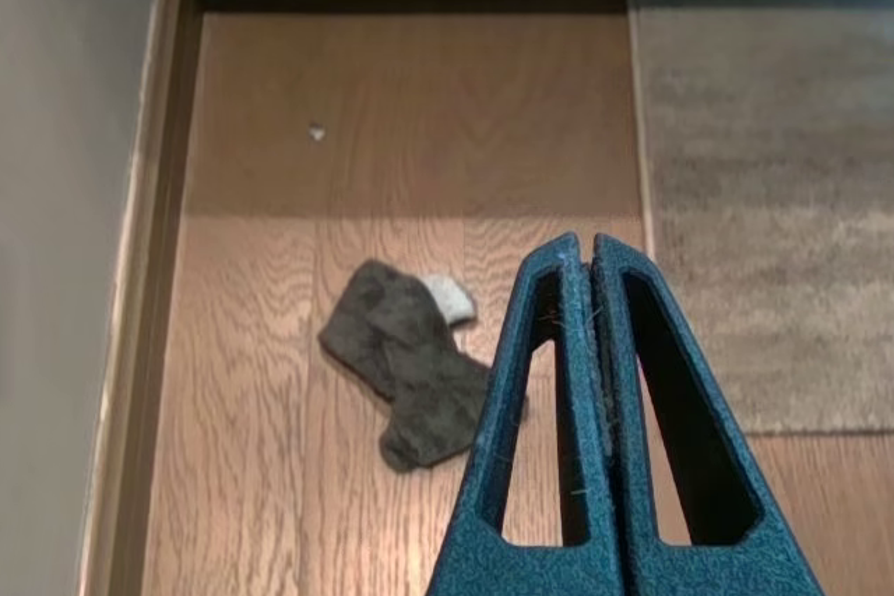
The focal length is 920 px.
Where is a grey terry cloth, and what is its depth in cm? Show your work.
Pixel: (386, 334)
Edge pixels: (357, 271), (457, 452)
Size in the image = sqrt((457 - 357)^2 + (452 - 271)^2) = 207 px
Physical size: about 16.6 cm
Distance from the camera = focal length * physical size / size in the image = 920 * 16.6 / 207 = 73.8 cm
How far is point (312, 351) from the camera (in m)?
0.750
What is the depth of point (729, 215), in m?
0.791
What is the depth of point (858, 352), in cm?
75.5
